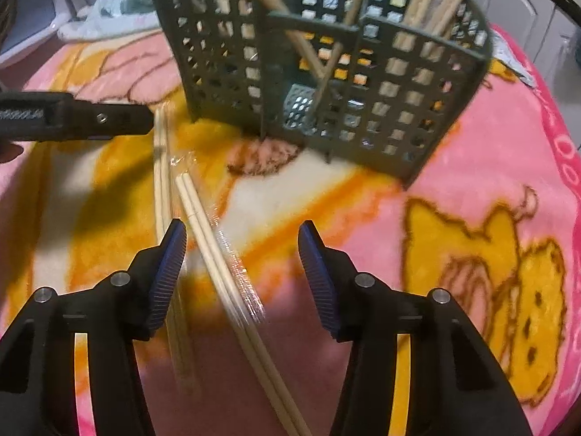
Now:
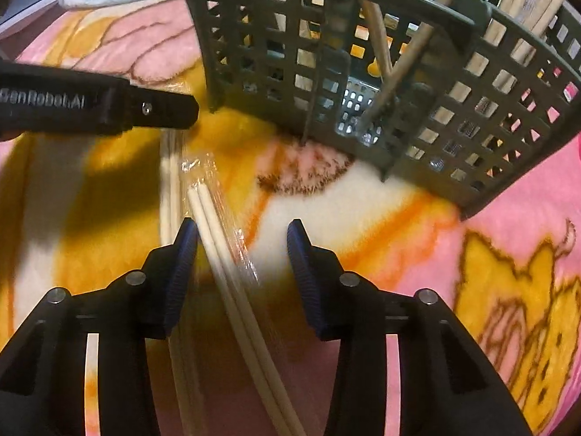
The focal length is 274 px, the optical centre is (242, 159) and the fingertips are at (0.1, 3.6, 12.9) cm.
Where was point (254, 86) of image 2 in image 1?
[221, 99]
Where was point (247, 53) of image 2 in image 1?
[213, 74]
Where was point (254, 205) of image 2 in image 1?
[224, 185]
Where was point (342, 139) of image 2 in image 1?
[288, 132]
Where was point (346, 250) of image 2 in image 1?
[298, 216]
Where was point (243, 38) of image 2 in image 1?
[208, 64]
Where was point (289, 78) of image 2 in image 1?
[244, 90]
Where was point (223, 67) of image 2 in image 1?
[198, 87]
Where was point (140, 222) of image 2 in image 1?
[140, 207]
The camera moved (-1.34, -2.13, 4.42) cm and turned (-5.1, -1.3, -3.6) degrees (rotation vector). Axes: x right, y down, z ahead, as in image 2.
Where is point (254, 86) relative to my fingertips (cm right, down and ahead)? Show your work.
Match in image 1: (221, 99)
Lens distortion: small
Without the rotation = (221, 99) rotated by (5.1, 1.3, 3.6) degrees = (231, 72)
Parallax in x = 231 - 254 = -23 px
Pixels from centre = 231 - 242 = -11 px
Depth = (focal length · move right - pixels from centre · move ahead) / parallax = (274 · (-1.34) - (-11) · 4.42) / (-23) = (-367.16 - (-48.62)) / (-23) = -318.54 / (-23) = 13.8 cm
Right of the camera = (x - centre x) · depth / focal length = (254 - 242) · 13.8 / 274 = 0.6 cm
Down from the camera = (y - centre y) · depth / focal length = (86 - 159) · 13.8 / 274 = -3.7 cm
Offset = (right, down, depth) - fingertips = (0.6, -3.7, 13.8) - (0.1, 3.6, 12.9) = (0.5, -7.3, 0.9) cm
Between the fingers? no
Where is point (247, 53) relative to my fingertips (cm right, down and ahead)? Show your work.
Match in image 1: (213, 74)
Lens distortion: too large to triangulate
Depth by eye ≈ 12.0 cm
Right of the camera ≈ 0.2 cm
Down from the camera ≈ -4.9 cm
Offset = (right, down, depth) - fingertips = (0.2, -4.9, 12.0) - (0.1, 3.6, 12.9) = (0.1, -8.5, -0.9) cm
Between the fingers? no
